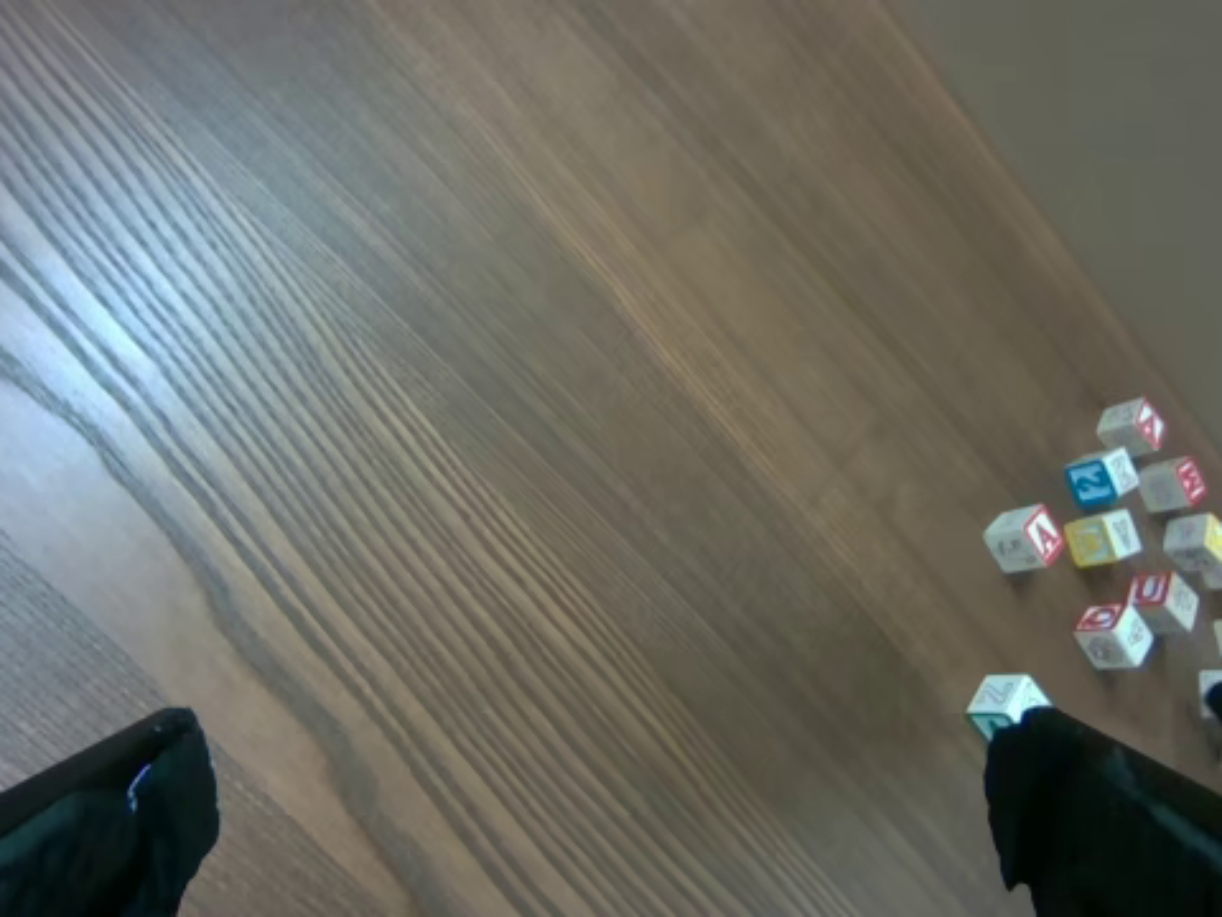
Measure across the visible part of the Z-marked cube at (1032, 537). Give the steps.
True size: about 4.2 cm
Endpoints: (990, 546), (1060, 532)
Size in pixels = sqrt((1060 - 990)^2 + (546 - 532)^2) = 71 px
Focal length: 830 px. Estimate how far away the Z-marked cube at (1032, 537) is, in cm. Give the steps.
Distance from the camera = focal length * true size / size in pixels = 830 * 4.2 / 71 = 49.1 cm
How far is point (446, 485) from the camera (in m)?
0.369
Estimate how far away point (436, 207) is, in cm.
40.2
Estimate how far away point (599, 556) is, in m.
0.394
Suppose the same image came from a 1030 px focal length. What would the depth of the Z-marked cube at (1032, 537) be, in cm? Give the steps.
Distance from the camera = focal length * true size / size in pixels = 1030 * 4.2 / 71 = 60.9 cm
